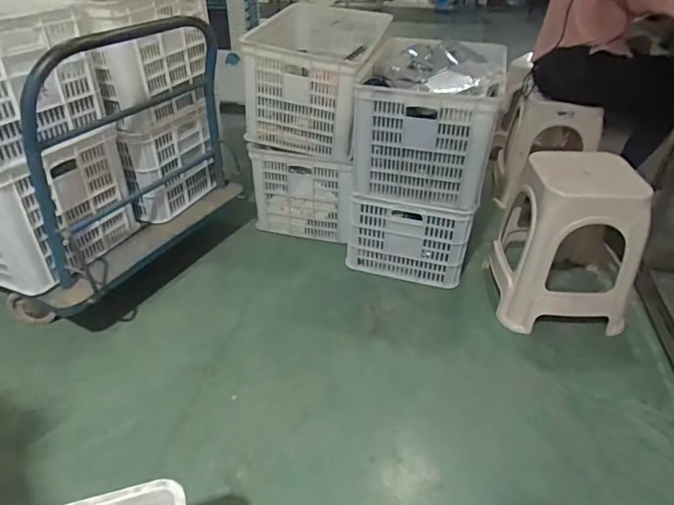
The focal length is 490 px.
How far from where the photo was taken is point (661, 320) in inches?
57.77

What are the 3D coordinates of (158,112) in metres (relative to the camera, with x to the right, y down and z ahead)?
(-0.513, -0.402, 1.414)

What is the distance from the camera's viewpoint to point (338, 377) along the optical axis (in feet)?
4.49

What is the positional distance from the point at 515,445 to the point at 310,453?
0.50m

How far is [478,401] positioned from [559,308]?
1.328 feet

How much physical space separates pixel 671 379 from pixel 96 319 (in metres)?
1.63

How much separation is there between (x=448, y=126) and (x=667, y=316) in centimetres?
86.9

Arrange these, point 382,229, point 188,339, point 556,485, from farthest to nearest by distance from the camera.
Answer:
point 382,229, point 188,339, point 556,485

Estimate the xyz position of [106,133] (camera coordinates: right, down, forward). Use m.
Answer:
(-0.625, -0.323, 1.335)

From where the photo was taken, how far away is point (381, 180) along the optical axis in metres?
1.50

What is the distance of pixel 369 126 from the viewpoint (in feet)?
4.59

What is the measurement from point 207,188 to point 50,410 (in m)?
0.82

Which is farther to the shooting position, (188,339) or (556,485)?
(188,339)

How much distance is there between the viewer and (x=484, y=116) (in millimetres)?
1285

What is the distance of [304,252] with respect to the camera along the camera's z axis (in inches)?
68.31

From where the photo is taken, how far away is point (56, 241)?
1.27m

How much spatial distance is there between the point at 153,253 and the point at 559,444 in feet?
3.95

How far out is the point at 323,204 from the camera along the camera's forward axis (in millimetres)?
1742

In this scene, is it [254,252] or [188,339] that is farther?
[254,252]

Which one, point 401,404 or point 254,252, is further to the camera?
point 254,252

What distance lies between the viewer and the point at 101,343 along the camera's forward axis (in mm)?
1431

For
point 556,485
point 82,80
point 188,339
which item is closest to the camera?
point 556,485

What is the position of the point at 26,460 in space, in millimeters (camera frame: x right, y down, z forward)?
(-719, 481, 1141)
